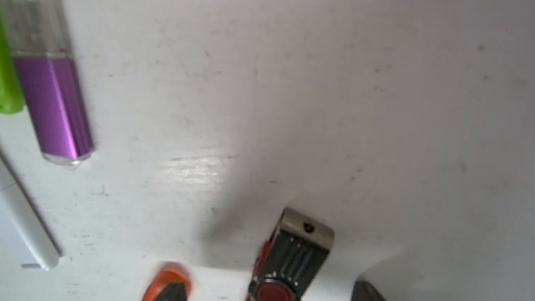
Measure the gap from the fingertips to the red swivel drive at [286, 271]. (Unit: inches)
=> Approximately 0.7 inches.
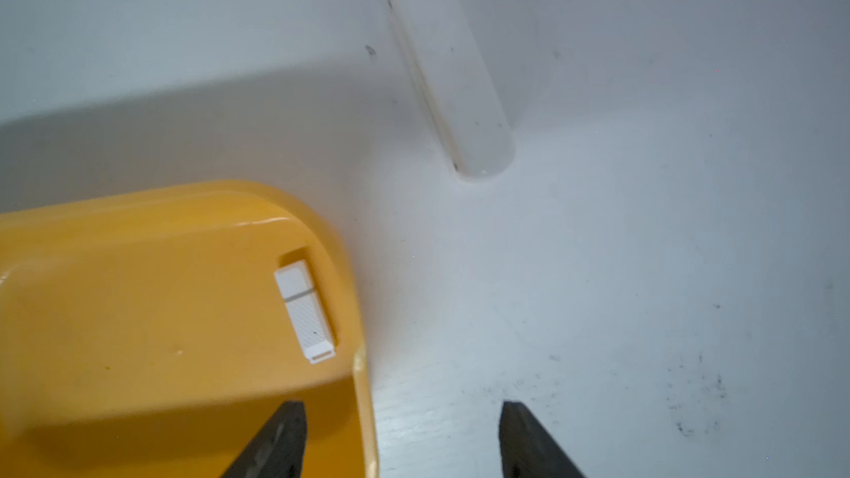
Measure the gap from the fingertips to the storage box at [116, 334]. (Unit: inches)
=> Approximately 7.9 inches.
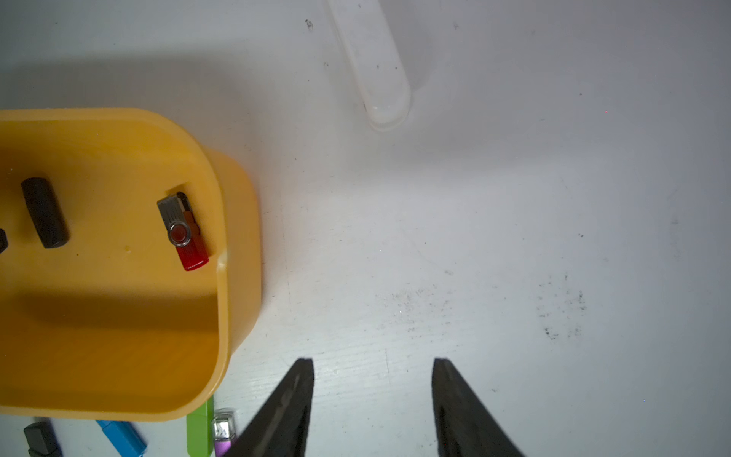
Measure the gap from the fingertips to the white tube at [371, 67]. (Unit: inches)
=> Approximately 5.9 inches.
